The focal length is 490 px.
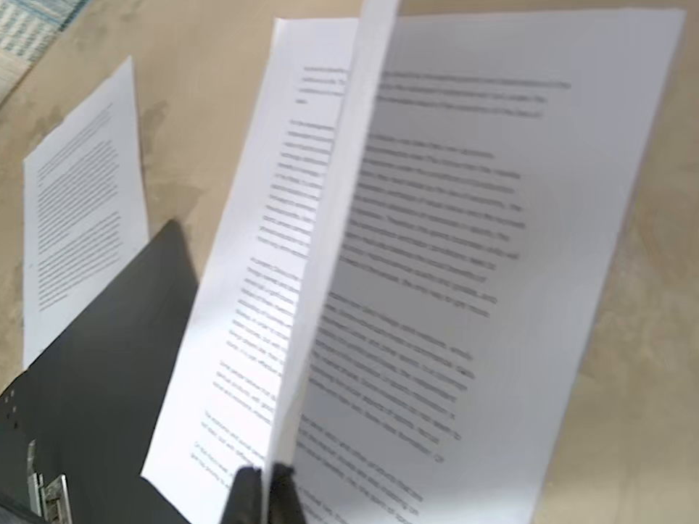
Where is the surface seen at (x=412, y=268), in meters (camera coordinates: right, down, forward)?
(0.028, 0.002, 0.253)

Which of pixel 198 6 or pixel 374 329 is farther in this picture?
pixel 198 6

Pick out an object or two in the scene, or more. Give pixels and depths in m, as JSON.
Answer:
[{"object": "text sheet", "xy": [477, 243], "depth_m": 0.238}]

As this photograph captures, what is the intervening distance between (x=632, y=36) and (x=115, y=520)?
408 mm

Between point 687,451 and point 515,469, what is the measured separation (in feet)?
0.189

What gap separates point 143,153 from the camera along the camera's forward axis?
0.377 meters

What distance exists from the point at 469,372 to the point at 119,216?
0.983 feet

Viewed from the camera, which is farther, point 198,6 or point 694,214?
point 198,6

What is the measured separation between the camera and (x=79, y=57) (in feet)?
1.504

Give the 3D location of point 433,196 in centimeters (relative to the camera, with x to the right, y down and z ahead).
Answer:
(3.9, -3.1, 25.0)

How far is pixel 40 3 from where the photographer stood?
475mm

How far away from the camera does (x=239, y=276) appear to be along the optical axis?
1.014 ft

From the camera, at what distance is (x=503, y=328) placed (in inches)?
9.03

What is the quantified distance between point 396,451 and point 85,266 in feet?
1.027

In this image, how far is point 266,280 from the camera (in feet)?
0.977

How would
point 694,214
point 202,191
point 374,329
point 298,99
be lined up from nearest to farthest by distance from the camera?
point 694,214, point 374,329, point 298,99, point 202,191

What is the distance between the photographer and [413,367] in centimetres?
24.7

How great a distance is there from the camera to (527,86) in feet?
0.766
